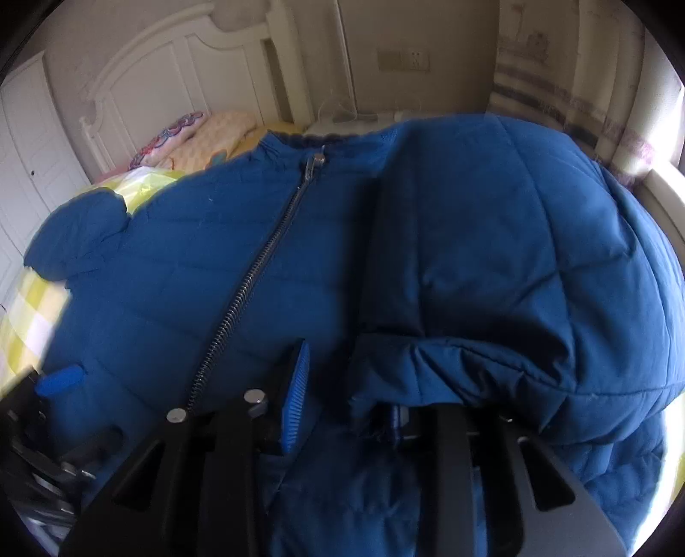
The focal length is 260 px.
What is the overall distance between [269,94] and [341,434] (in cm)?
103.8

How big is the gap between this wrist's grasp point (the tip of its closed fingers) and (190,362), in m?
0.089

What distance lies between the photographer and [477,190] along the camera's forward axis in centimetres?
9.7

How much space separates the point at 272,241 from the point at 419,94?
33.99 inches

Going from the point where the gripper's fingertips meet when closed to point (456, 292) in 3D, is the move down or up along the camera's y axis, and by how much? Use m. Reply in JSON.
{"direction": "up", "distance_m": 0.033}

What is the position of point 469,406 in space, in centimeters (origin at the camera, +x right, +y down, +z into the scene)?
(3.8, 3.7, 6.7)

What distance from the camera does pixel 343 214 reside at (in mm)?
186

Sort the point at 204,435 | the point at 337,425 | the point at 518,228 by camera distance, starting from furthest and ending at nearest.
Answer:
the point at 337,425 > the point at 518,228 > the point at 204,435

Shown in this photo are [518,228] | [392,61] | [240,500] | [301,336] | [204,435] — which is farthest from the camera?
[392,61]

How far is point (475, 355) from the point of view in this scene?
6.7cm

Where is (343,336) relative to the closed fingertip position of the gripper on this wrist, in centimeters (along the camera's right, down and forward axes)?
(-0.1, -1.0, 0.2)

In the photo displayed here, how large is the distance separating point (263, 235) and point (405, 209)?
4.43 inches

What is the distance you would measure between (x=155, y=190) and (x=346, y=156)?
30.8 cm

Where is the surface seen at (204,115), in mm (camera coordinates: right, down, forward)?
(-516, -624, 748)

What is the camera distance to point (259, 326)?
14.0 centimetres

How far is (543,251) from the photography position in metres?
0.071

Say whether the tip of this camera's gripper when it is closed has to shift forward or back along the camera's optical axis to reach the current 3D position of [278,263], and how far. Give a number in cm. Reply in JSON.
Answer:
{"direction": "forward", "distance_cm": 3.6}

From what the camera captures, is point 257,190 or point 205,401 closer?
point 205,401

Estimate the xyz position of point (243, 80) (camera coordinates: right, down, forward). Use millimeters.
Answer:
(-364, -748, 722)

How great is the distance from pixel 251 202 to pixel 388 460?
0.216 metres

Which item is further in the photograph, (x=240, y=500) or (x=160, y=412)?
(x=160, y=412)

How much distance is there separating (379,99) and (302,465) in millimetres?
976

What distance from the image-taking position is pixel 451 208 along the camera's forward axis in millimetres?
99

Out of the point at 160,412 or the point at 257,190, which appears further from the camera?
the point at 257,190

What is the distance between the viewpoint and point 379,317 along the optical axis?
0.098m

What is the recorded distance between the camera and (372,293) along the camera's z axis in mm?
111

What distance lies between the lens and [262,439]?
6.0 cm
